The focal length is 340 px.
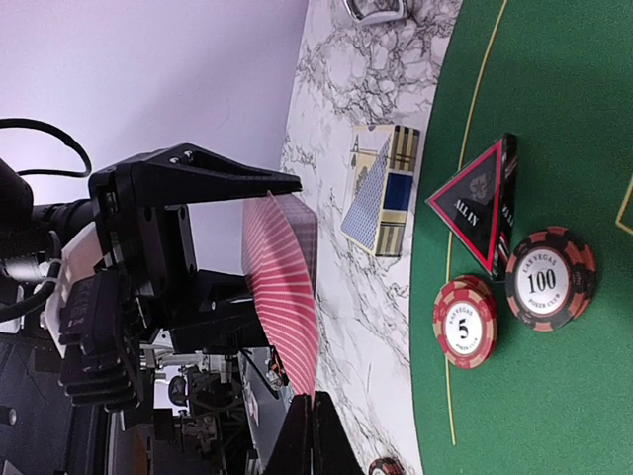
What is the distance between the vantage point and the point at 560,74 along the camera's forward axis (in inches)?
4.25

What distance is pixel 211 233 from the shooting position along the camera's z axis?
0.681m

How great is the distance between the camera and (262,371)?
645 mm

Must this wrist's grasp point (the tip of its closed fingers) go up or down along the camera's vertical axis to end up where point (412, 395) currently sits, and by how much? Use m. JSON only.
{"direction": "down", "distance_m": 0.055}

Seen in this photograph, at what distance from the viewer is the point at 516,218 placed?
137 millimetres

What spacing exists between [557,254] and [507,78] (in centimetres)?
9.1

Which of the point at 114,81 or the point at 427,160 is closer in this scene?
the point at 427,160

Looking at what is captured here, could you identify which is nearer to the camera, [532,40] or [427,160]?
[532,40]

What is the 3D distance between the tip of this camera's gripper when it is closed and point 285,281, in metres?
0.055

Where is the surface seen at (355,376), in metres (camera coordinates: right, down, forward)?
(0.043, 0.128, 0.288)

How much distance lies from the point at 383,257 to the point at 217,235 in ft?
1.690

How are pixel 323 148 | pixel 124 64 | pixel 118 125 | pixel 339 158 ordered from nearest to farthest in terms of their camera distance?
1. pixel 339 158
2. pixel 323 148
3. pixel 124 64
4. pixel 118 125

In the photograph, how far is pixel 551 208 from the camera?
0.119 meters

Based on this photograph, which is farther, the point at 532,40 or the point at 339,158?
the point at 339,158

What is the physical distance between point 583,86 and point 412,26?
0.507 ft

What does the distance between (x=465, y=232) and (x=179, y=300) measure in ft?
0.546

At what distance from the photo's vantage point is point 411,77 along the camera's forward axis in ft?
0.723

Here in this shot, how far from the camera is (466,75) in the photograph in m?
0.166

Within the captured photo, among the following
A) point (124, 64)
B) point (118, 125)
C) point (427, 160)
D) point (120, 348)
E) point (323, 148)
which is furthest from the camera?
point (118, 125)

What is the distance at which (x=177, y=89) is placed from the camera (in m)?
0.517

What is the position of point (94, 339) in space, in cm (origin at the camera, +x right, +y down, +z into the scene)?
(-6.3, 3.1, 8.4)

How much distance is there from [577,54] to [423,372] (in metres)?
0.194

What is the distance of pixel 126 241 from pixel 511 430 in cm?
20.7

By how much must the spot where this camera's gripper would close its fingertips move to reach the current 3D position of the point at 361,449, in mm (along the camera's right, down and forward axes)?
(47, 142, 170)

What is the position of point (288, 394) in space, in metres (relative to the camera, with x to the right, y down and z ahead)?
(-0.030, 0.243, 0.482)

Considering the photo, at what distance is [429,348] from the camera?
0.193 m

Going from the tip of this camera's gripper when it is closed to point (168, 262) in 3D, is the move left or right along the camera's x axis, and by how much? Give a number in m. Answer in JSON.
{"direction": "left", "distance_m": 0.081}
